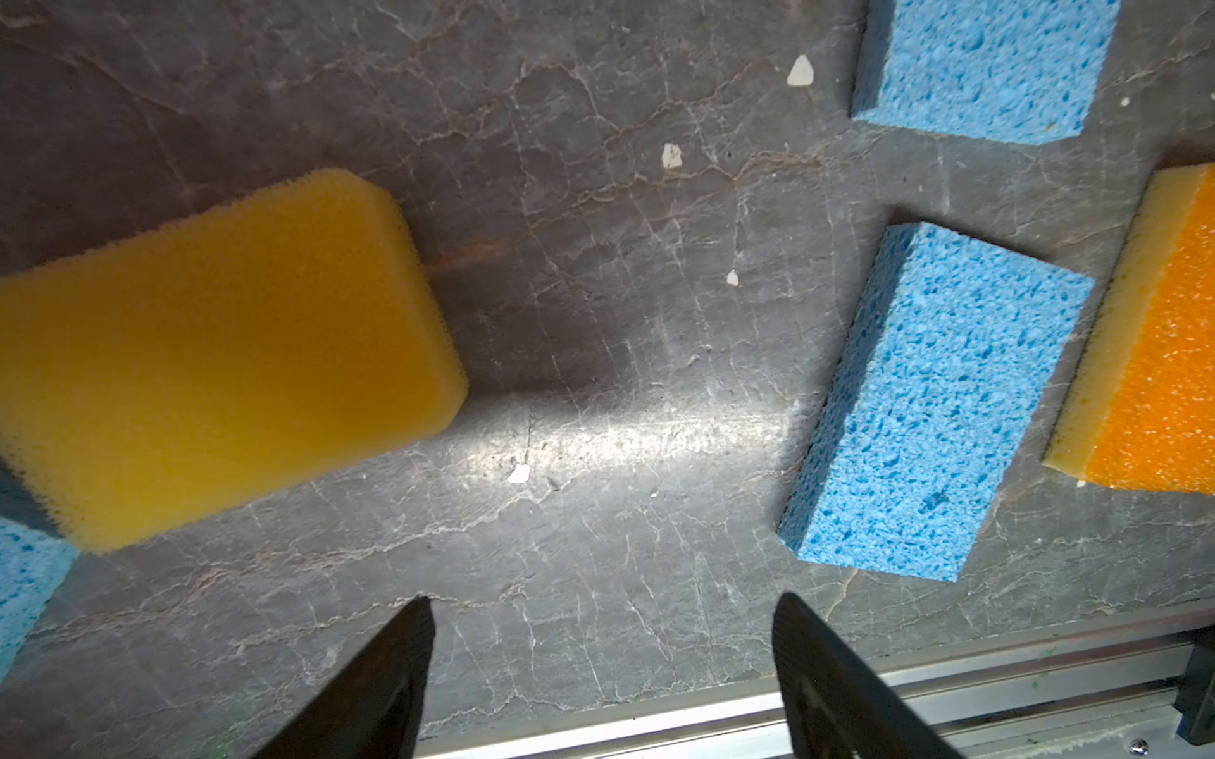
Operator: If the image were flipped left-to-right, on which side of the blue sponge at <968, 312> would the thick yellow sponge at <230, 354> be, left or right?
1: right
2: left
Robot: 1
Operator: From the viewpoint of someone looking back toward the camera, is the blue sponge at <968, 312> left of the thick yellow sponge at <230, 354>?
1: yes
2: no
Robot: 1
